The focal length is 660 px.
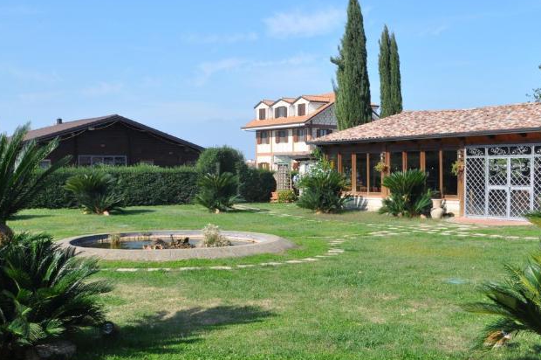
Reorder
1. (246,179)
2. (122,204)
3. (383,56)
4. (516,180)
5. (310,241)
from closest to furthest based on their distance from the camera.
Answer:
1. (310,241)
2. (516,180)
3. (122,204)
4. (246,179)
5. (383,56)

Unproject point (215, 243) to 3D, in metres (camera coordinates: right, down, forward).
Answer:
(-1.09, 1.25, 12.99)

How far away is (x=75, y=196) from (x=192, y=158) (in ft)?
44.6

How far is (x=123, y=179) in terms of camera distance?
29.2 metres

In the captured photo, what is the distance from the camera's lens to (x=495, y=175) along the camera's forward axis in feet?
72.3

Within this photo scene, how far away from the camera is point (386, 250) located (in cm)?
1323

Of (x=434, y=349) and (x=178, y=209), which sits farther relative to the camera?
(x=178, y=209)

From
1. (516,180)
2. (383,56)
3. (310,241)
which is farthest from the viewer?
(383,56)

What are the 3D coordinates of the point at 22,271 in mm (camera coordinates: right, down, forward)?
(-1953, 719, 5203)

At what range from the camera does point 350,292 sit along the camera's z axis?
8.54 m

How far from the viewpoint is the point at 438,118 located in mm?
26726

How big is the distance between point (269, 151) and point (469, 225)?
162 feet

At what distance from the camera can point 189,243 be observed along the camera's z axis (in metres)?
13.9

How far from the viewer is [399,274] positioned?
32.6 feet

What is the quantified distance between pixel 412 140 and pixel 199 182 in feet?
26.5

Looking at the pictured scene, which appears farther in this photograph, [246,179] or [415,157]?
[246,179]

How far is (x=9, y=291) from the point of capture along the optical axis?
521cm

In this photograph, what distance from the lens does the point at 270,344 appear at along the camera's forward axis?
5.89 m

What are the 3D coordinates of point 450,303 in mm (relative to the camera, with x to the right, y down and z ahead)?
(2127, 1459, 7766)

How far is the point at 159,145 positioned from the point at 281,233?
2289 cm

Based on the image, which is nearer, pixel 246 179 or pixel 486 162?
pixel 486 162

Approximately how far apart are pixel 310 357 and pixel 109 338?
1.92 m

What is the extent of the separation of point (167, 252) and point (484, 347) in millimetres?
6851
